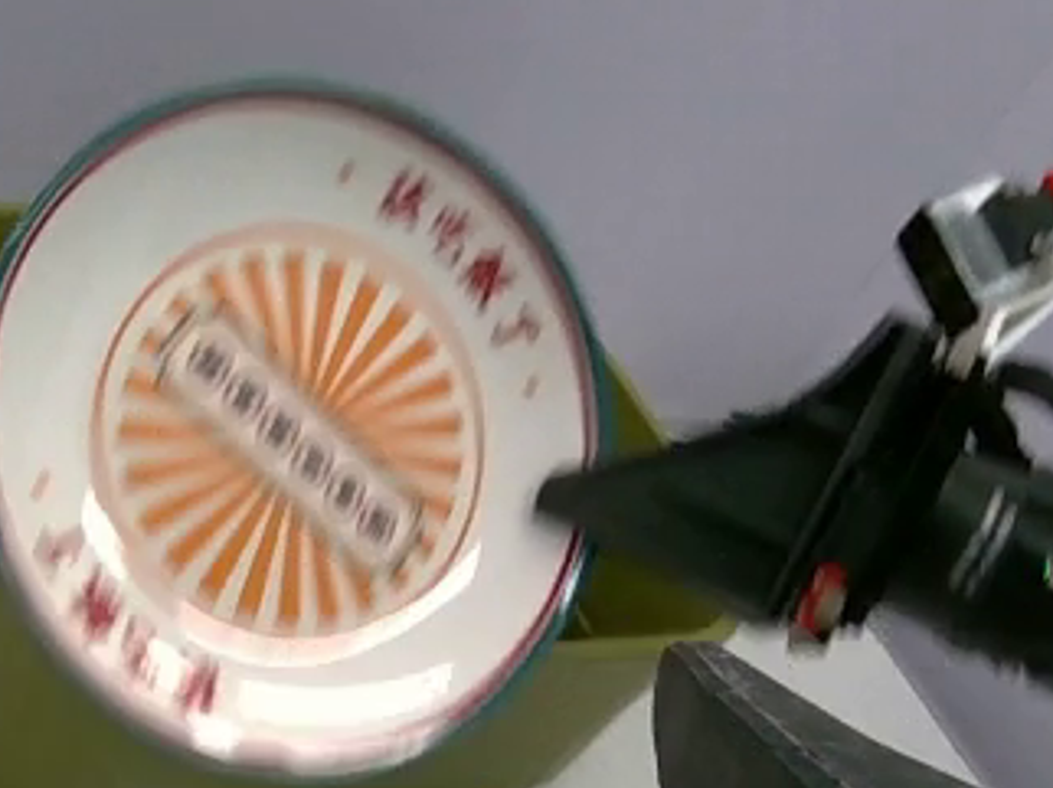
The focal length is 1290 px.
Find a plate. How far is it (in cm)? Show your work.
Position in the image: (286, 371)
Opposite edges: (221, 768), (343, 89)
Size in the image = √((343 - 221)² + (768 - 89)²) = 690 px
Real size ≈ 18.7 cm
Distance from the camera = focal length × real size / size in the image = 1290 × 18.7 / 690 = 35.0 cm
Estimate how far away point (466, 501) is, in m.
0.383
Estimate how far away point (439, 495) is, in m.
0.380
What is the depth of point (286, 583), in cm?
36.1
